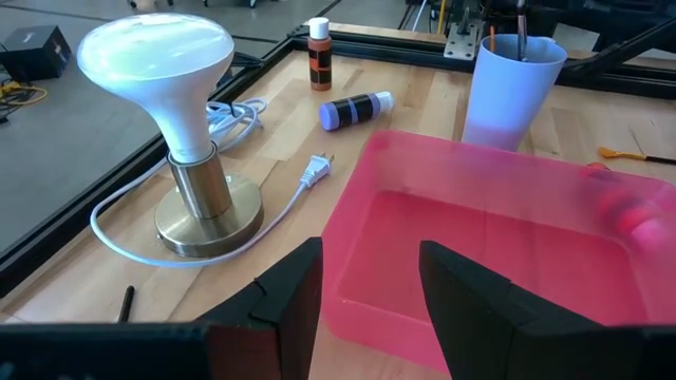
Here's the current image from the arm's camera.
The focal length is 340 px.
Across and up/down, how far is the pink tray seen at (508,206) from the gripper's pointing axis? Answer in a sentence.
The sideways and vertical offset from the gripper's axis to the pink tray seen at (508,206) is 15.1 centimeters to the right and 6.9 centimeters down.
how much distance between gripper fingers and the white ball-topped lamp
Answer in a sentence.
The separation between the fingertips and the white ball-topped lamp measures 17.7 centimeters.
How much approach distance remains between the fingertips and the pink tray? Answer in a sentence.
Only counting the approach direction, the pink tray is forward of the fingertip plane by 21.0 centimeters.
